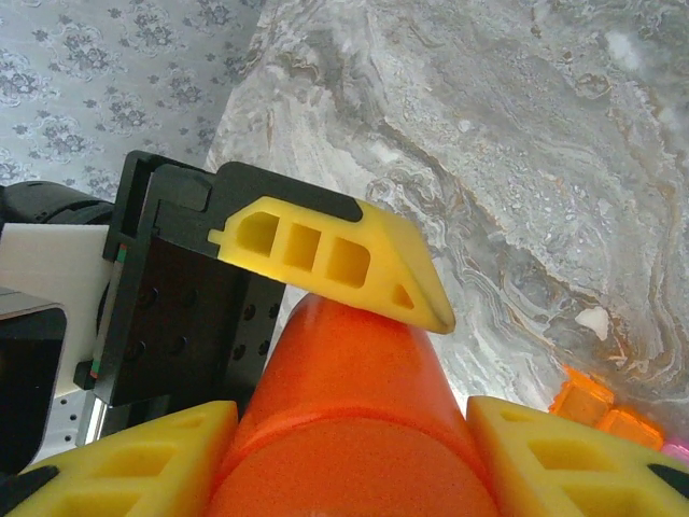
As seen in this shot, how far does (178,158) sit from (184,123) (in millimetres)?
58

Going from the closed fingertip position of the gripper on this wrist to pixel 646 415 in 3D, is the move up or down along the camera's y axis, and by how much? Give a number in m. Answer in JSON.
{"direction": "down", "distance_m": 0.061}

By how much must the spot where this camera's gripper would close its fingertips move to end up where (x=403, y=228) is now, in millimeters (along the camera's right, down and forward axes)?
(14, -43, 19)

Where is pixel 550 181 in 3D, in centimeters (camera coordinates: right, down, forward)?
(14.7, -5.6, 30.0)

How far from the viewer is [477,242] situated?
0.33m

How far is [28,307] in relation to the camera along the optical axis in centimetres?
8.7

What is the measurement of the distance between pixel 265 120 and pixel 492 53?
29.2 cm

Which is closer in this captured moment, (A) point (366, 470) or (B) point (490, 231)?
(A) point (366, 470)

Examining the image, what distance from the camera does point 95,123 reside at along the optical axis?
1.850 ft

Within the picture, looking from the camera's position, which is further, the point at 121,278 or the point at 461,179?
the point at 461,179

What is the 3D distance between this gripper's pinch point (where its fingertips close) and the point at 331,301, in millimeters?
33

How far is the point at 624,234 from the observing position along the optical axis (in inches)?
10.57

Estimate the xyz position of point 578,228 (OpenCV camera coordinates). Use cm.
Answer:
(16.0, -2.1, 28.7)

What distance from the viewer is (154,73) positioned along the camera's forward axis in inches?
22.59

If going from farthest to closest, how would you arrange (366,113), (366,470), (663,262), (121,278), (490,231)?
(366,113), (490,231), (663,262), (121,278), (366,470)

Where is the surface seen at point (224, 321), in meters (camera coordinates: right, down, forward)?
(-0.043, 0.022, 0.149)

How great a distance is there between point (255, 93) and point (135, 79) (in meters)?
0.17

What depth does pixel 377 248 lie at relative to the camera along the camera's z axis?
0.336 feet

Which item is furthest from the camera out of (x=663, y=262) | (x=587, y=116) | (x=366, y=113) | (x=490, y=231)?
(x=366, y=113)

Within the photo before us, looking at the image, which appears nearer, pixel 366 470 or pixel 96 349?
pixel 366 470

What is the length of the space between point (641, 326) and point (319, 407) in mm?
269

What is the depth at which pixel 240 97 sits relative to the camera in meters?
0.57

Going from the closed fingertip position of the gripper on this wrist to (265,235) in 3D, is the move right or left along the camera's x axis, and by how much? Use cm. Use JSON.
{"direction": "left", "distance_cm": 2.3}

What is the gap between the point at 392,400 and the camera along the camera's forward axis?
0.07 m

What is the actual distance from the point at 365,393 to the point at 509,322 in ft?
0.89

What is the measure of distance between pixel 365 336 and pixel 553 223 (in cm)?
25.2

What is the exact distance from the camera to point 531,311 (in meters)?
0.30
